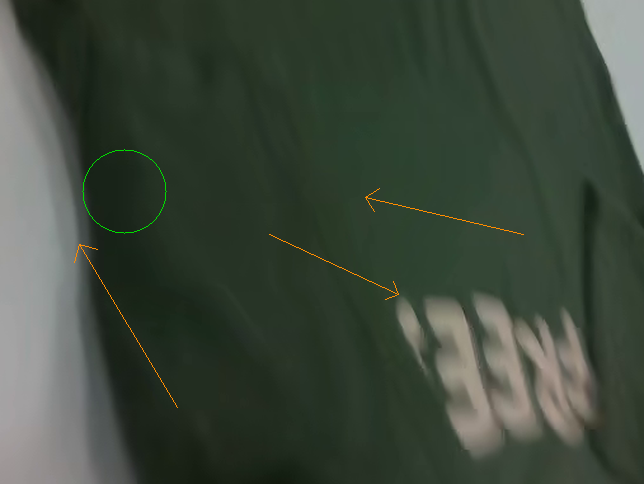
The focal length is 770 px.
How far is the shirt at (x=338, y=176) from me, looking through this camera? 291 millimeters.
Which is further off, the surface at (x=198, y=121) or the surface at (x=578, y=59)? The surface at (x=578, y=59).
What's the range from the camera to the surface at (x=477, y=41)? 426 millimeters.
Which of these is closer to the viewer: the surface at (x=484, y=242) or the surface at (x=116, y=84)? The surface at (x=116, y=84).
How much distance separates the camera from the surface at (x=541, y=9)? 524 millimeters.
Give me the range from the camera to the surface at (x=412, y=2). 380 millimeters.
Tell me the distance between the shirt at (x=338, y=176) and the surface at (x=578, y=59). 327 millimeters.
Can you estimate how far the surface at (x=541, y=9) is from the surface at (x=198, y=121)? 360 millimeters.
